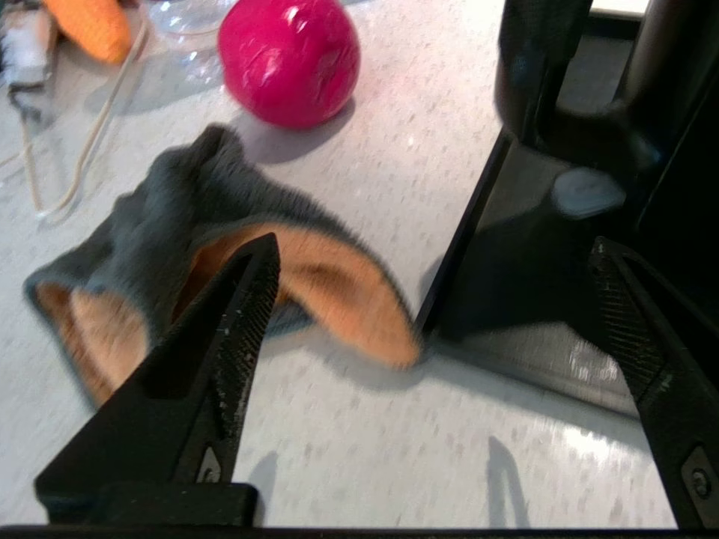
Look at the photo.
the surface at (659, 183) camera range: 190 mm
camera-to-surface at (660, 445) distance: 87 mm
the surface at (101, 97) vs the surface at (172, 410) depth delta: 289 mm
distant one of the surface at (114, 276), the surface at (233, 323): the surface at (114, 276)
